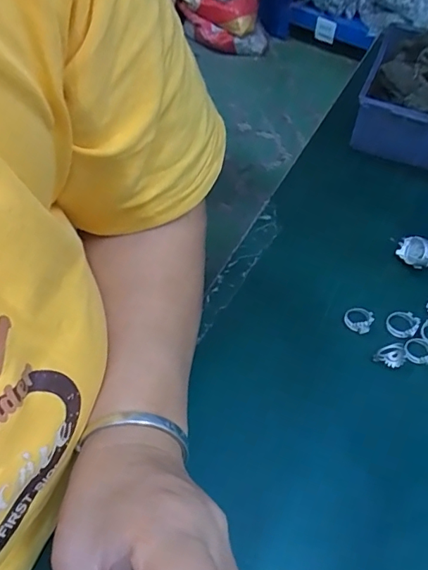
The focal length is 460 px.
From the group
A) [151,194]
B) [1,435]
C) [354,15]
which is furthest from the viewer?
[354,15]

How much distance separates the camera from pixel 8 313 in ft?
0.56

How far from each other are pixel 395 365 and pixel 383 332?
0.03 meters

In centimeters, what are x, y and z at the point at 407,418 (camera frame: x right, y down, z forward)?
(13.5, 9.4, 30.1)

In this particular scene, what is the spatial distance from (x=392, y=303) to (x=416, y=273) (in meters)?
0.04

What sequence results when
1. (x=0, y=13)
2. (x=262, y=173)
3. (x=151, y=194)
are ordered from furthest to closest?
(x=262, y=173) → (x=151, y=194) → (x=0, y=13)

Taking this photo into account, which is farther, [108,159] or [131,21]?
[108,159]

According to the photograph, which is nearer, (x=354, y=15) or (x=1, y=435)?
(x=1, y=435)

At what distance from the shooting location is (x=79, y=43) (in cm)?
17.2

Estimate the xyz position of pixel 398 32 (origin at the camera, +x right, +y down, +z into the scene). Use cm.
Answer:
(19.7, -25.9, 52.0)

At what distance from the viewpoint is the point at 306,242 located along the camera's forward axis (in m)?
0.41

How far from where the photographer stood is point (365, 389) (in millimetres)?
316

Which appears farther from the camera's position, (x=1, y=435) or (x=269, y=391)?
(x=269, y=391)

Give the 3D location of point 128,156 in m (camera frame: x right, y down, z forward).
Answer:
(-0.035, -0.052, 0.209)

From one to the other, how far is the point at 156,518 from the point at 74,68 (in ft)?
0.52

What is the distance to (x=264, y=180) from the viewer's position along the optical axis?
1.62 meters

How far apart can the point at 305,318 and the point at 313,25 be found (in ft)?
7.50

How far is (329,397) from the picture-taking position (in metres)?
0.31

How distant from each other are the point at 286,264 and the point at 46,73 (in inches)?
10.11

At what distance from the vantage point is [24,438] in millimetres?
188

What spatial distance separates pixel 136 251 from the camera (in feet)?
0.89

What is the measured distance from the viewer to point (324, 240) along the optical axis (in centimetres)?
40.9
